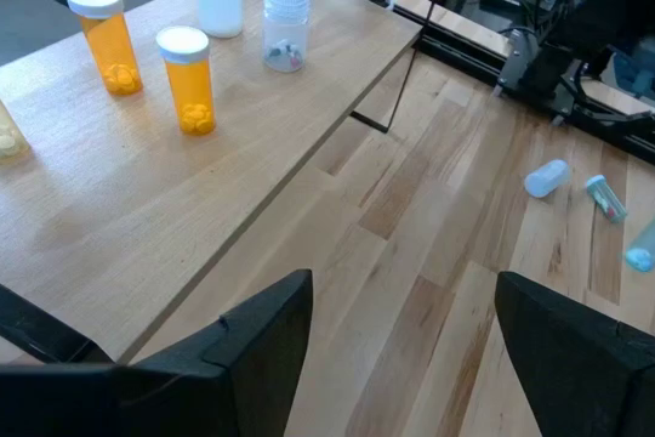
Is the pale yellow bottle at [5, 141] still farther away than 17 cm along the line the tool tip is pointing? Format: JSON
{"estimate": false}
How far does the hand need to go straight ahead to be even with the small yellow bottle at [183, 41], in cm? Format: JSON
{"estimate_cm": 13.5}
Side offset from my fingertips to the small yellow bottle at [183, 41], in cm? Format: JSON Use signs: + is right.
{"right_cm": -11.5}
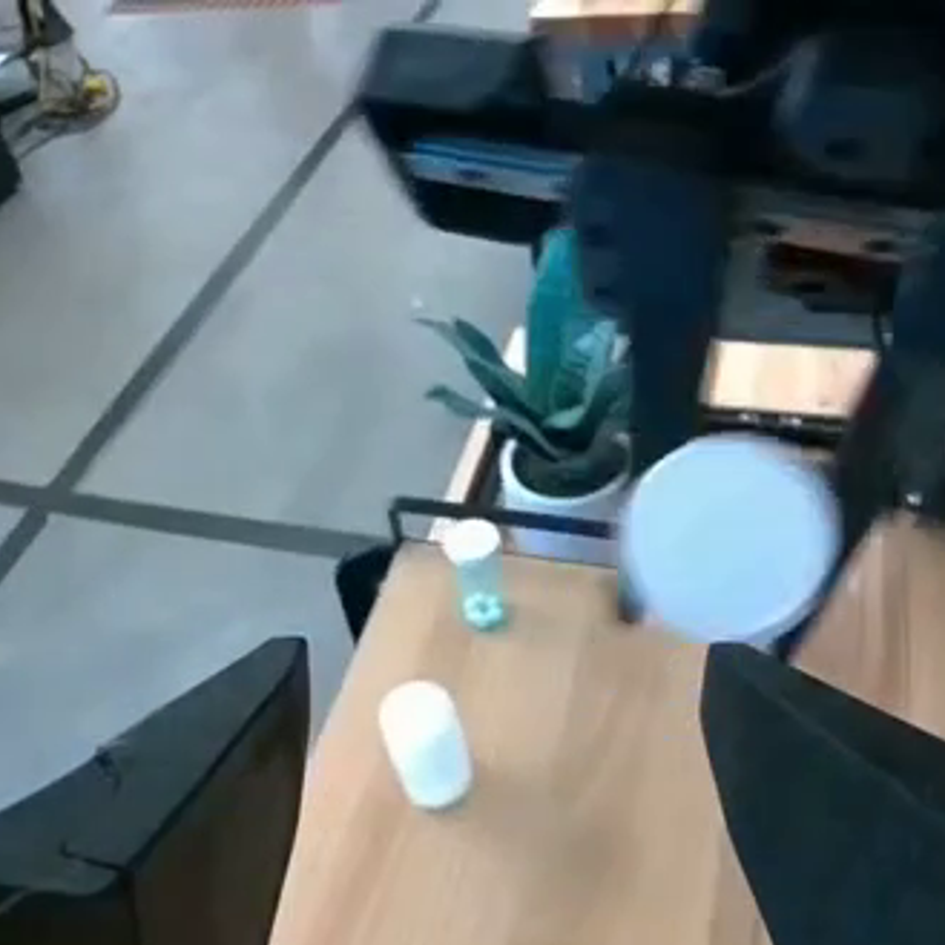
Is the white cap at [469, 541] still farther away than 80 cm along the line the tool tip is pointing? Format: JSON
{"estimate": false}
